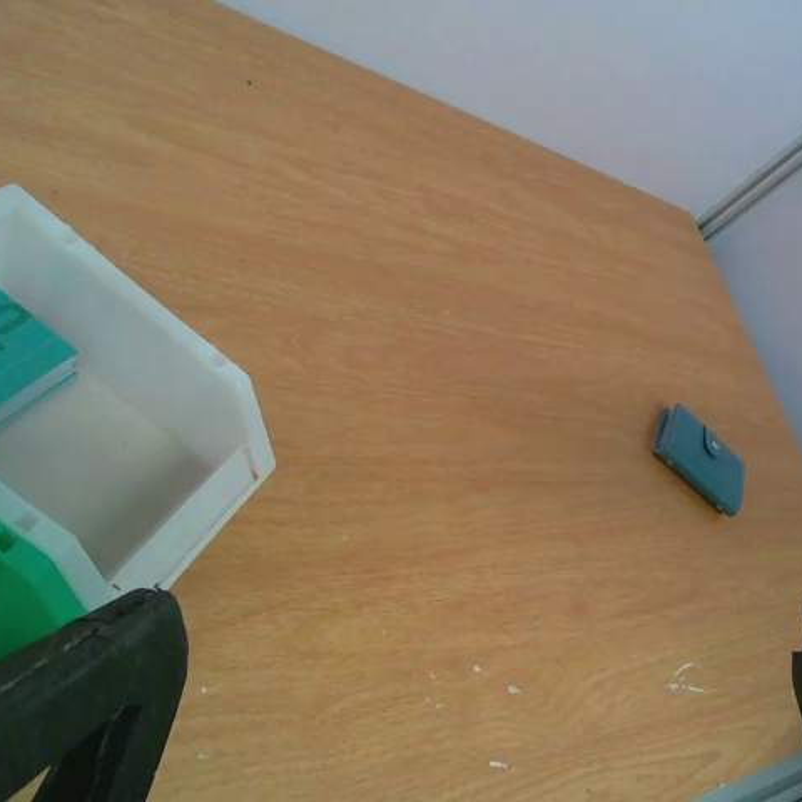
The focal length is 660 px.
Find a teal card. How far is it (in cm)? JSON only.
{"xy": [5, 360], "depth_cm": 31.4}
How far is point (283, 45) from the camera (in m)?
0.605
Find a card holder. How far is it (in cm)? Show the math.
Pixel: (700, 460)
Edges: (660, 421), (744, 496)
Apparent size = sqrt((744 - 660)^2 + (496 - 421)^2) = 113 px
True size ≈ 11.9 cm
Depth = focal length * true size / apparent size = 660 * 11.9 / 113 = 69.5 cm
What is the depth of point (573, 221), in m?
0.771
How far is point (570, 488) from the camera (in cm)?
54.5
